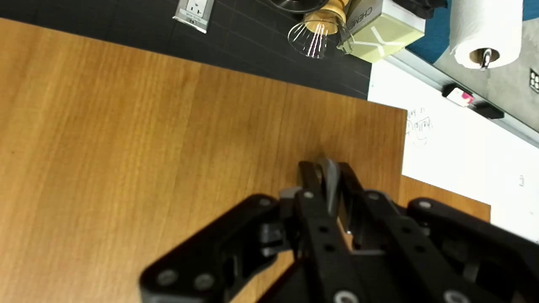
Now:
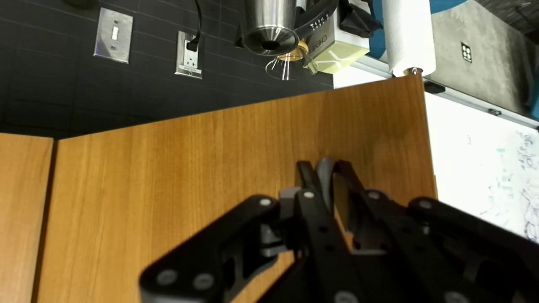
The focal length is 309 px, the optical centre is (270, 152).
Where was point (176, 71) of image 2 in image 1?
[175, 15]
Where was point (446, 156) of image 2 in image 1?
[491, 193]
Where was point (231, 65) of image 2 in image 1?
[247, 24]
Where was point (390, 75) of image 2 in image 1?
[441, 87]
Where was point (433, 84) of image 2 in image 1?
[490, 107]
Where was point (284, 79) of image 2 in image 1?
[310, 55]
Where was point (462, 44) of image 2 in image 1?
[531, 71]
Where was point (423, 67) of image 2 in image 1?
[501, 51]
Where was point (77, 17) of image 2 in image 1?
out of view
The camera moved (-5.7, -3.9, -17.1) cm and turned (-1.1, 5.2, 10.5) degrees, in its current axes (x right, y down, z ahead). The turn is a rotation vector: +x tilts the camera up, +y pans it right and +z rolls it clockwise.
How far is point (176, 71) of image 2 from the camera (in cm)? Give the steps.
In image 1: (175, 15)
Lens distortion: small
Corrected for the turn = (175, 15) rotated by (1.1, -5.2, -10.5) degrees = (117, 26)
Parallax in x = 117 - 176 = -59 px
Pixels from centre = 117 - 270 = -153 px
Depth = (focal length * move right - pixels from centre * move ahead) / parallax = (309 * (-5.7) - (-153) * (-17.1)) / (-59) = (-1761.3 - 2616.3) / (-59) = -4377.6 / (-59) = 74.2 cm
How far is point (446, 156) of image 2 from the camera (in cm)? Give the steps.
In image 1: (491, 193)
Lens distortion: small
Corrected for the turn = (491, 193) rotated by (1.1, -5.2, -10.5) degrees = (454, 149)
Parallax in x = 454 - 446 = 8 px, too small to triangulate
Depth ~ 175.2 cm
